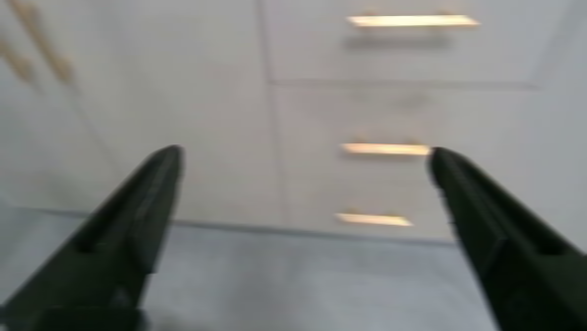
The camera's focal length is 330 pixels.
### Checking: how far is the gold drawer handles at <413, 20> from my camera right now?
roughly 44.4 cm

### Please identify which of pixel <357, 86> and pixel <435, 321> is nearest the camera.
pixel <357, 86>

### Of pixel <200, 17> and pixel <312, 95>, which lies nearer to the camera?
pixel <200, 17>

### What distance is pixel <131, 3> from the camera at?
roughly 47.7 cm

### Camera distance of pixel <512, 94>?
roughly 53.7 cm

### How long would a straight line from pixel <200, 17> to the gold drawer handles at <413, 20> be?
roughly 30.5 cm

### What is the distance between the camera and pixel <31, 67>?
roughly 58.7 cm

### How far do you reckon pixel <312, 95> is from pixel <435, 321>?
roughly 60.6 cm

